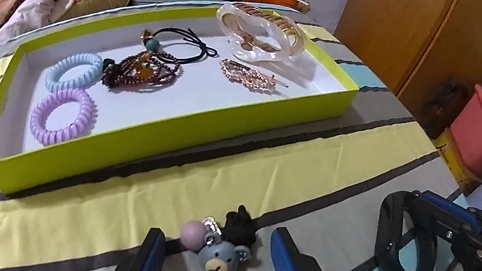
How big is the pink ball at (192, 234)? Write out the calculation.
Real size ≈ 1.5 cm
Opposite edges: (189, 249), (196, 220)
Apparent size = √((196 − 189)² + (249 − 220)²) = 30 px
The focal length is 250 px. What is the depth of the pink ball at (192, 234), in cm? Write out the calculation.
Distance = focal length × real size ÷ apparent size = 250 × 1.5 ÷ 30 = 12.5 cm
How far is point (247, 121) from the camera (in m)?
0.155
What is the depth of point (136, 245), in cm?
12.0
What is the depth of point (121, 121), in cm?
16.0
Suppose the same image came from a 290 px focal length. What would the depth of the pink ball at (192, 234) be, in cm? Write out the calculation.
Distance = focal length × real size ÷ apparent size = 290 × 1.5 ÷ 30 = 14.5 cm
